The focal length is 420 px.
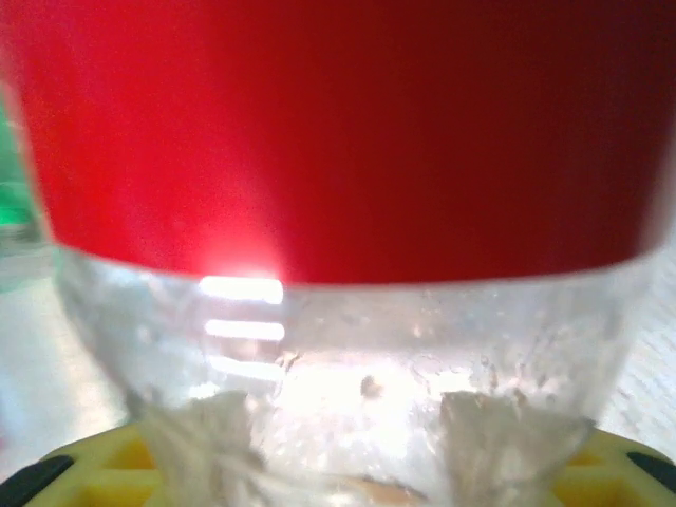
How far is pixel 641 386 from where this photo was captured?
6.10 inches

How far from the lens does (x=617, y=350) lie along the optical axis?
0.156 metres

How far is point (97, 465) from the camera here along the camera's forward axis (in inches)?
2.37

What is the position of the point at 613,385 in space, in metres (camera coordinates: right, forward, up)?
(0.105, 0.158, -0.049)

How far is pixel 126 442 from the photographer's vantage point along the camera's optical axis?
66 millimetres

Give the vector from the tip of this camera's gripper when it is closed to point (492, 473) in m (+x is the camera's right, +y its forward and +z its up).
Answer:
(0.021, -0.034, 0.004)

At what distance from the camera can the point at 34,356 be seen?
22.7 cm

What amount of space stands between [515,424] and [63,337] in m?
0.233

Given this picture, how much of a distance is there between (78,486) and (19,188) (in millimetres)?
192

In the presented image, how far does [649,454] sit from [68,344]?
0.819 feet

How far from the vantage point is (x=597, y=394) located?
0.523 ft

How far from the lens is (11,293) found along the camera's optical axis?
0.225 metres

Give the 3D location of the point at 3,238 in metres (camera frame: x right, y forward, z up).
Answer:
(-0.155, 0.188, 0.009)

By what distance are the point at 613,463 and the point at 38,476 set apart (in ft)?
0.270

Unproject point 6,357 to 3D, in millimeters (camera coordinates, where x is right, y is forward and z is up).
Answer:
(-189, 232, -57)

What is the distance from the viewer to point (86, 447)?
6.5 centimetres

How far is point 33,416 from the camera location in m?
0.233

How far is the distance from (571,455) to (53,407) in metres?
0.262

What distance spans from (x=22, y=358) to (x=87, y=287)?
0.073 m
